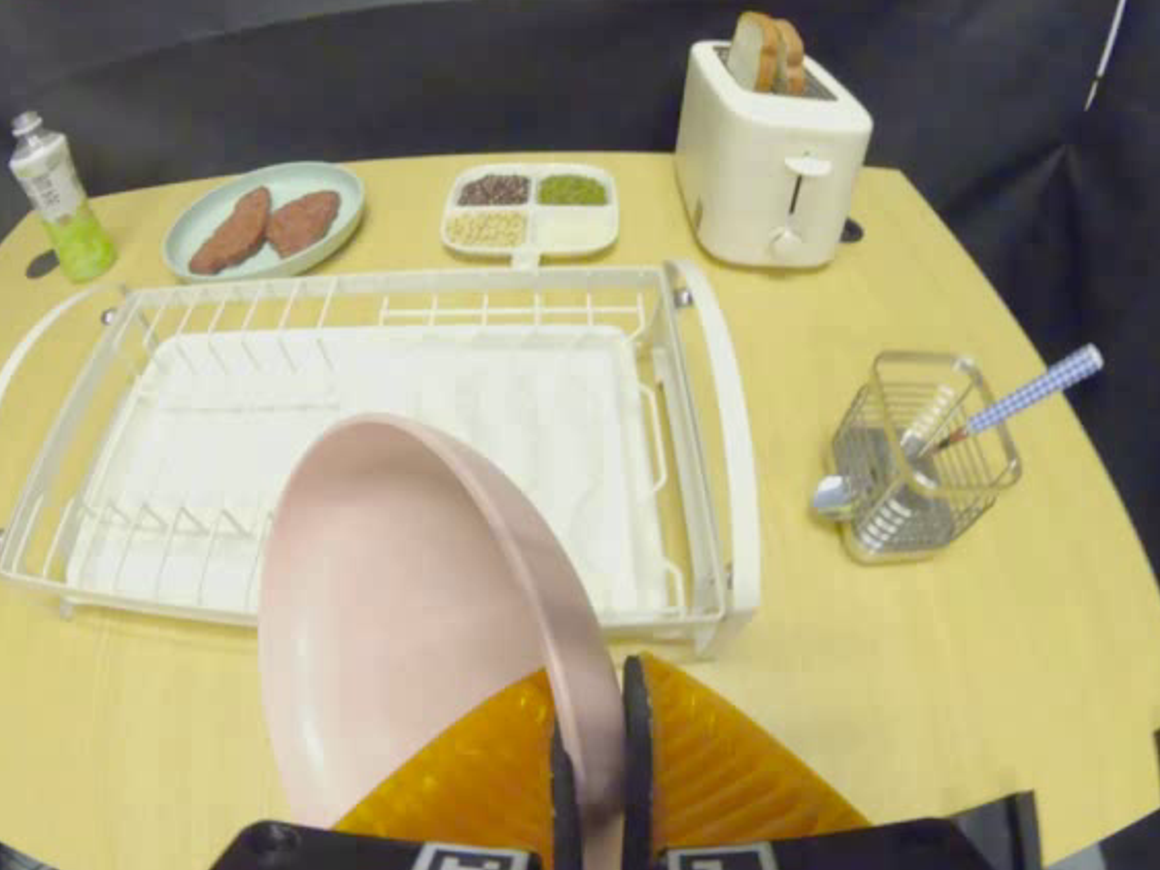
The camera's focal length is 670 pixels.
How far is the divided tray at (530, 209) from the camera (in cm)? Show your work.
True span ≈ 17.2 cm
Opposite edges: (441, 218), (622, 210)
Span in the image = √((622 - 441)² + (218 - 210)²) = 181 px
Depth = focal length · true span / span in the image = 670 · 17.2 / 181 = 63.7 cm
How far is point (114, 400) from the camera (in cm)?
42.1
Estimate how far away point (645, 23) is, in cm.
62.7
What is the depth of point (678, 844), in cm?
7.6
